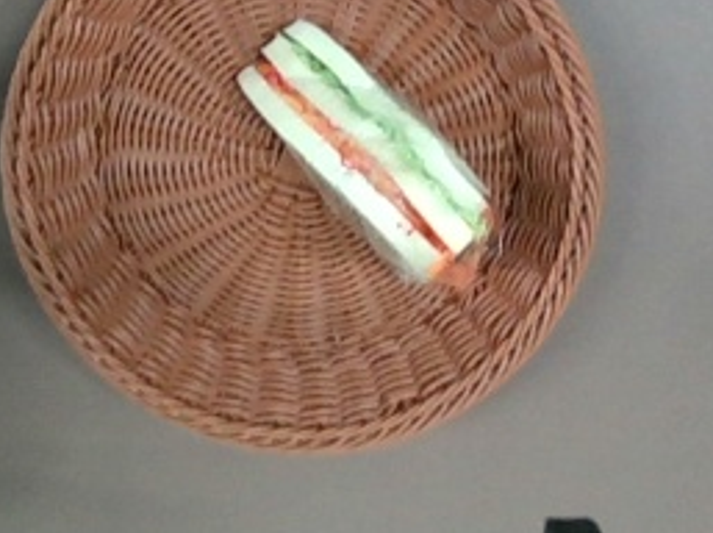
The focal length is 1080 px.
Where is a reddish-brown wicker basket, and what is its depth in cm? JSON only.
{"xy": [178, 242], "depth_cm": 57.6}
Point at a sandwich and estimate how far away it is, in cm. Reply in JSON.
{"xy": [362, 145], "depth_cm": 48.6}
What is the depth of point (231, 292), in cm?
58.5
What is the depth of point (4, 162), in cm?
52.0
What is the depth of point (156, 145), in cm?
56.3
